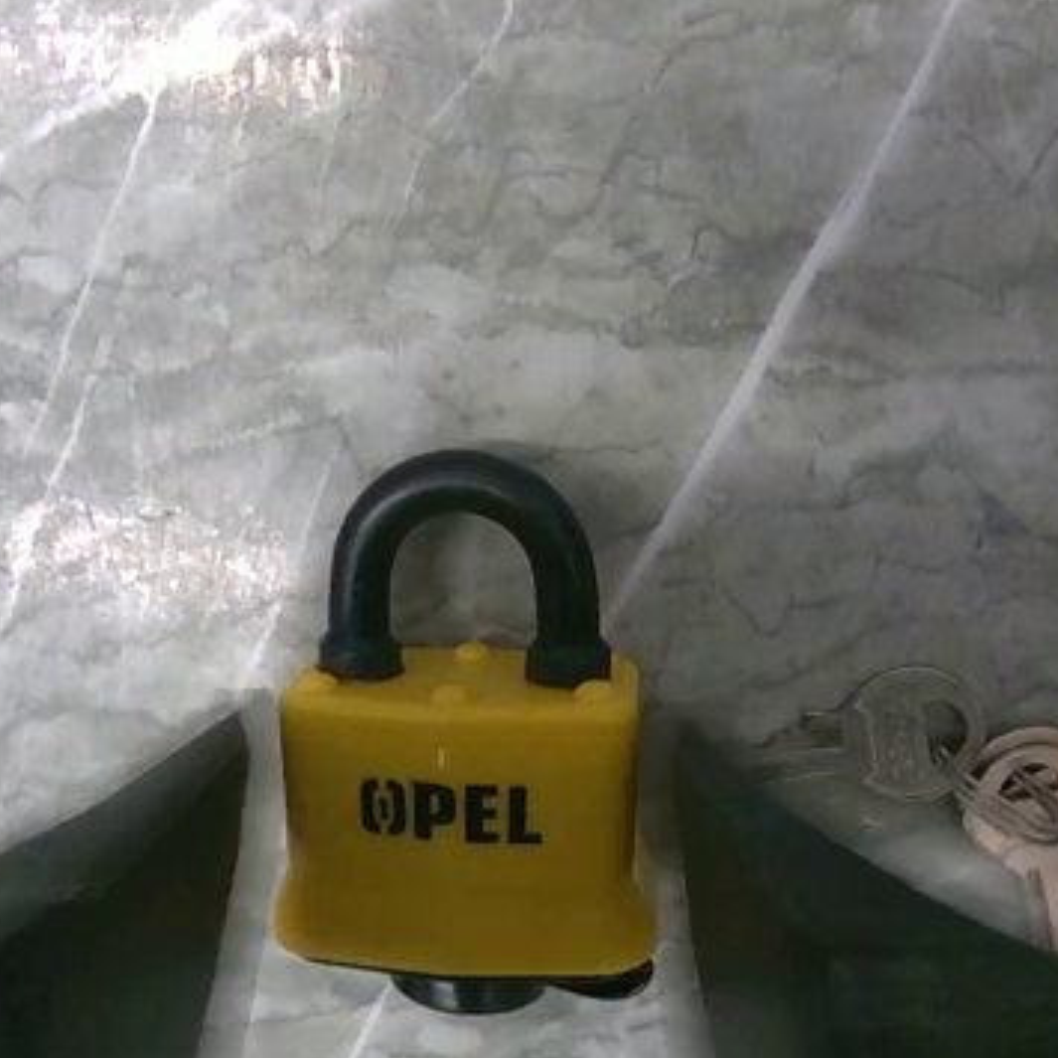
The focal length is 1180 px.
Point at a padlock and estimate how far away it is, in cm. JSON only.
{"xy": [466, 862], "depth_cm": 14.0}
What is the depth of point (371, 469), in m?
0.153
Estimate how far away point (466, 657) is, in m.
0.149
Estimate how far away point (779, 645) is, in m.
0.159
